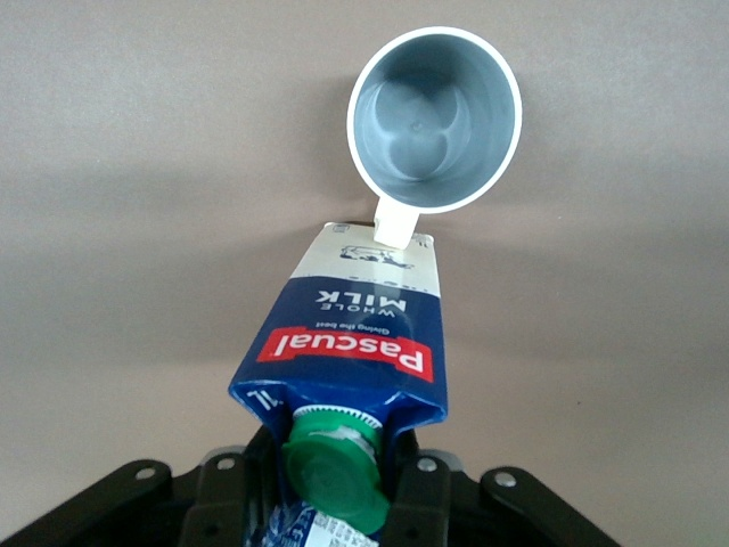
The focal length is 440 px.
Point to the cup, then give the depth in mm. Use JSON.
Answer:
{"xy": [435, 121], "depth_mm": 275}

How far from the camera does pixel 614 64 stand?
280 mm

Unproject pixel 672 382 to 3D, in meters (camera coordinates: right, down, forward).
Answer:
(0.245, 0.084, 0.351)

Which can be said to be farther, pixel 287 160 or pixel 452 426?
pixel 452 426

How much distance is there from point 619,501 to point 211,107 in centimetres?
46.5

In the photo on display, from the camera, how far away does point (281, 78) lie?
0.944ft

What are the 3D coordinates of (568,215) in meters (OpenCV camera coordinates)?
(0.142, -0.044, 0.311)

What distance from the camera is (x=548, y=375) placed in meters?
0.352

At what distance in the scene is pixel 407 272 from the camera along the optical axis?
0.201 m

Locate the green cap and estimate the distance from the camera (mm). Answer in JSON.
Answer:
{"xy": [336, 470], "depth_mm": 123}

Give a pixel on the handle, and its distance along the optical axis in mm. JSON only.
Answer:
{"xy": [393, 222], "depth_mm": 229}

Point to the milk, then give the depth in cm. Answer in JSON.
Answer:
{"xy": [357, 342], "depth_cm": 14.3}

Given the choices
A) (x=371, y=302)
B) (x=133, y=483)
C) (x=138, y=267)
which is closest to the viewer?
(x=133, y=483)

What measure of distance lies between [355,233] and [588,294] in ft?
0.641

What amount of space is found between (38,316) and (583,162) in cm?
42.6

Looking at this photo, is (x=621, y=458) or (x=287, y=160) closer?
(x=287, y=160)

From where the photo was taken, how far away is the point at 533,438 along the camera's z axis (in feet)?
1.219

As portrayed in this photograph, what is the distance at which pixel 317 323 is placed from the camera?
15.3cm

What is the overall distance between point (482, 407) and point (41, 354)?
1.195ft

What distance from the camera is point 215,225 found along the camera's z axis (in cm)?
32.0

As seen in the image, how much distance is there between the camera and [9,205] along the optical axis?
31.9 cm
